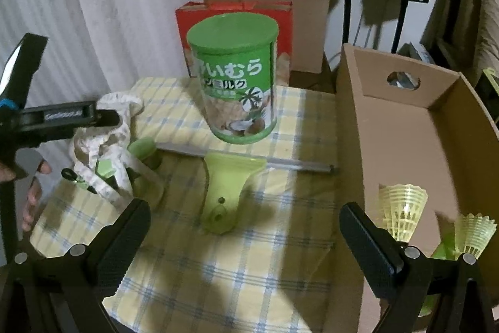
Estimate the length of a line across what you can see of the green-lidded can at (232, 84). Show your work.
Actual size ≈ 17.2 cm
Opposite edges: (232, 12), (232, 144)
Size in pixels = 144 - 12 = 132 px
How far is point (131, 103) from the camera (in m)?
0.359
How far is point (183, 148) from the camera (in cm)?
31.0
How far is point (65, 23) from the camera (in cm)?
29.5
